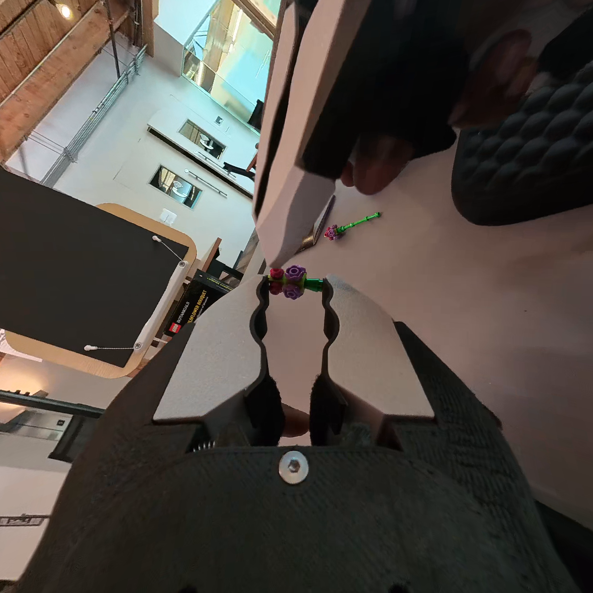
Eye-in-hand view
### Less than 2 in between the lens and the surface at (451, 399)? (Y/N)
N.

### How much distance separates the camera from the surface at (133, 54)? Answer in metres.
The surface at (133, 54) sits about 4.319 m away.

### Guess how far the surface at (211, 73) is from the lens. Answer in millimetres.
It's roughly 4649 mm from the lens.

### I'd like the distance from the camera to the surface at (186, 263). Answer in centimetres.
It's roughly 55.5 cm from the lens.

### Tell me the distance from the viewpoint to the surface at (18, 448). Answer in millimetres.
Somewhere near 3568 mm.

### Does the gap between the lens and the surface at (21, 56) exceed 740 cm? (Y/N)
N.

